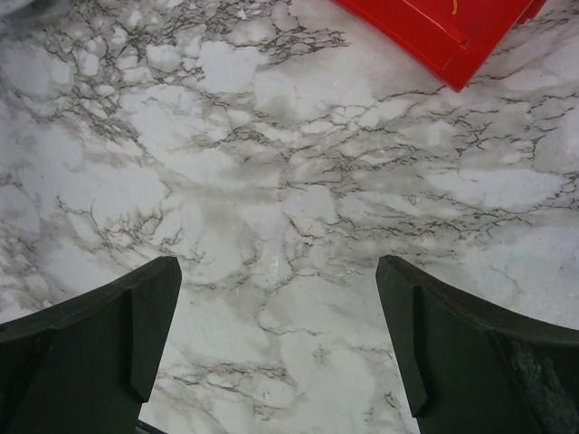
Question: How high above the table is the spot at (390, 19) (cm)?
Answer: 3.6 cm

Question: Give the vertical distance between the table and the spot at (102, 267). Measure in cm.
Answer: 0.0 cm

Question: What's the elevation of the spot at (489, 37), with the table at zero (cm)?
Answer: 5.3 cm

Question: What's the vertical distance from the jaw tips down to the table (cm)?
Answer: 12.5 cm

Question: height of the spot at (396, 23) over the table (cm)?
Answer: 3.5 cm

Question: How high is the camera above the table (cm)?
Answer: 25.7 cm

